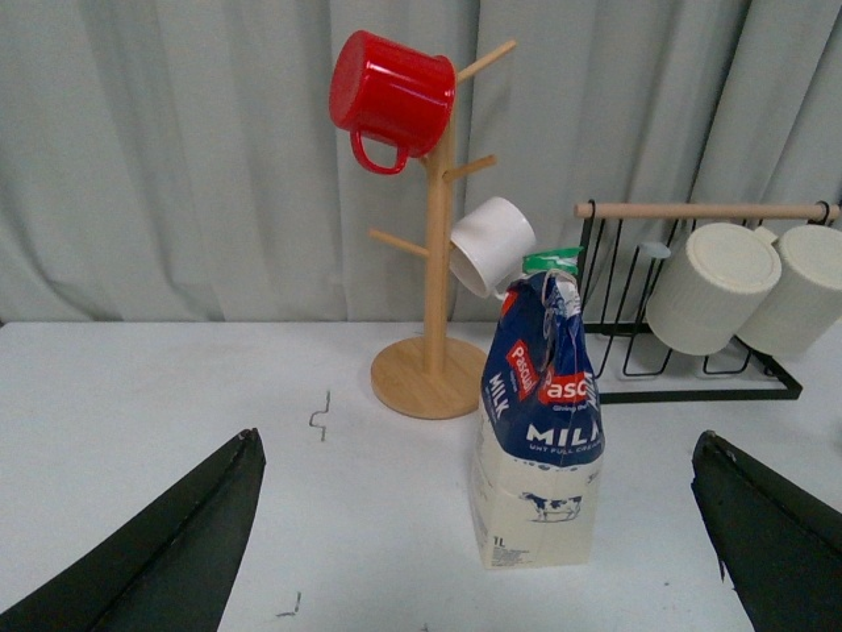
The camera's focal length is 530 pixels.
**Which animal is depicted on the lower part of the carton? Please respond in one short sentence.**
A cow is depicted on the lower part of the carton.

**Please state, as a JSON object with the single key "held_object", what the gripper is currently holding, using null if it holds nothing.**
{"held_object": null}

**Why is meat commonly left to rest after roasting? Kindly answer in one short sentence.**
Resting allows the juices to redistribute, so that the meat remains moist when carved.

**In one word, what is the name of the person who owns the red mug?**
Unknown

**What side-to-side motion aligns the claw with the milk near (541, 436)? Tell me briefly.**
Best guess: 5.5cm to the right.

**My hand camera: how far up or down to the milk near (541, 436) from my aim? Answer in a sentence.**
Moving 12.2cm down aligns it.

